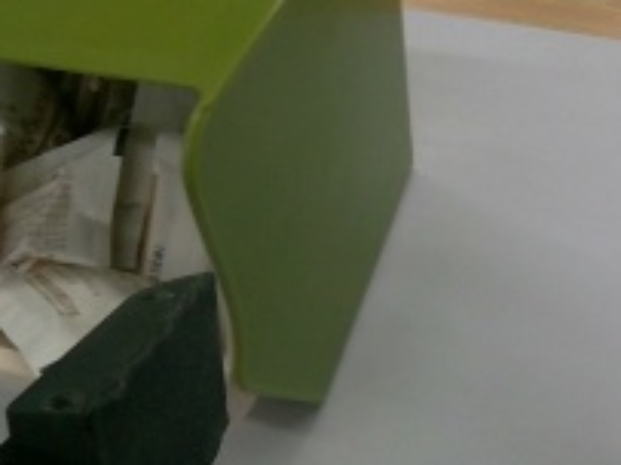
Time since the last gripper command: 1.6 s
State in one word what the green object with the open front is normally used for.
Storage
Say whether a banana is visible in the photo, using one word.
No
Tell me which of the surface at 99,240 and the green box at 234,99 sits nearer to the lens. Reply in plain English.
In the depth comparison of the surface at 99,240 and the green box at 234,99, the closer one is the green box at 234,99.
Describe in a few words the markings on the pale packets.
Small blurry dark print
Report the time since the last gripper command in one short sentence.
The last gripper command was 1.6 s ago.
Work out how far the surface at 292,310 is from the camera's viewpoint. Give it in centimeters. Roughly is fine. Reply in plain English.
In this image, the depth of the surface at 292,310 is roughly 19 cm.
